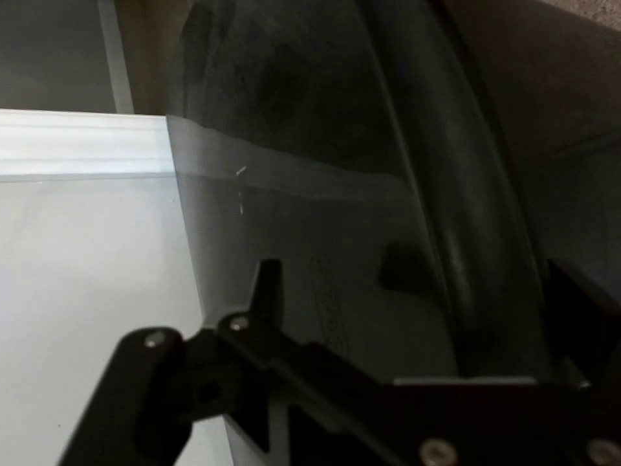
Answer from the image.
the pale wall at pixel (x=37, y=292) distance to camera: 37.9cm
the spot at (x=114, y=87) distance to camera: 235.1cm
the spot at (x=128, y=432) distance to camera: 8.2cm
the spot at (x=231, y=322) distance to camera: 11.5cm
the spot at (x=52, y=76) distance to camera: 220.2cm
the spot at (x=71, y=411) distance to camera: 37.1cm
